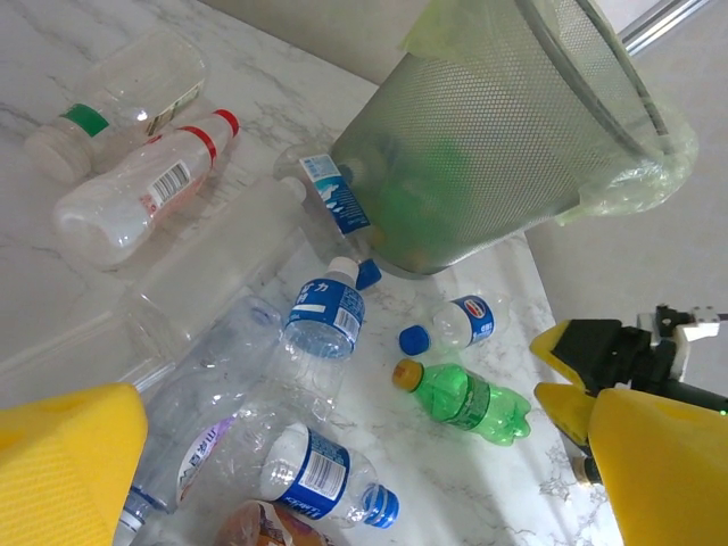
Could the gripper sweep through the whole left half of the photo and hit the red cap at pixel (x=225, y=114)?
yes
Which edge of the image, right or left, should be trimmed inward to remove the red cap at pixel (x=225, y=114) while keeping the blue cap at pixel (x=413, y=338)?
left
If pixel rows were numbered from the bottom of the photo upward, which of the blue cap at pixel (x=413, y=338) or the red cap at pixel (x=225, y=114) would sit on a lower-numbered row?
the blue cap
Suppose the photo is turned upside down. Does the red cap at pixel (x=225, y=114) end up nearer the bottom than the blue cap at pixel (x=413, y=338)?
yes
